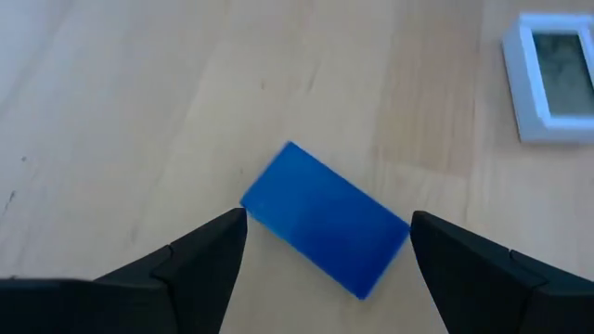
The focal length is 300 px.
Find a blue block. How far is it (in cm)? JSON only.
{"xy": [318, 212], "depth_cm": 12.0}
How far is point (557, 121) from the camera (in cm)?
13.0
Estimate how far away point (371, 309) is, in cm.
12.3
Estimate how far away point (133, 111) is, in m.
0.155
